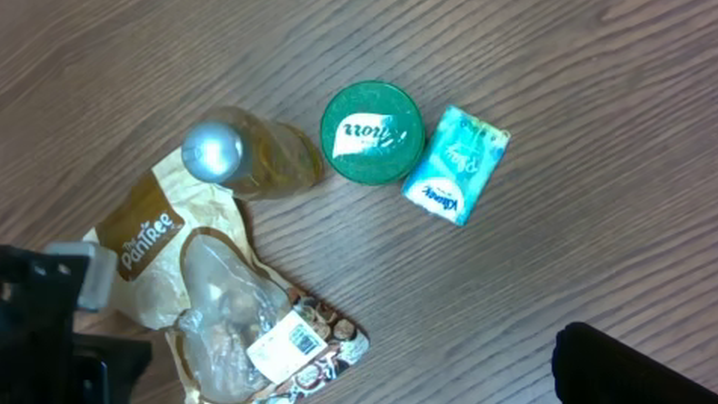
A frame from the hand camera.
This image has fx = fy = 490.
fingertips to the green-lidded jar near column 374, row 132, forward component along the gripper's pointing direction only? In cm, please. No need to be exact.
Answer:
Roughly 21 cm ahead of the tips.
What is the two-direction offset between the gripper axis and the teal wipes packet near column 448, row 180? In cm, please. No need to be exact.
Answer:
It's 9 cm to the right and 8 cm down in the gripper's frame.
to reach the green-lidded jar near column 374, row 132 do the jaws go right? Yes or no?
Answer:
Yes.
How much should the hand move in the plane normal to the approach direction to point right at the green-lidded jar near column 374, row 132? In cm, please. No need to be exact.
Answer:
The sideways and vertical offset from the gripper's axis to the green-lidded jar near column 374, row 132 is 3 cm to the right and 3 cm down.
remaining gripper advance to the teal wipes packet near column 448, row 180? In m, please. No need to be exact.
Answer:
It's 0.24 m.
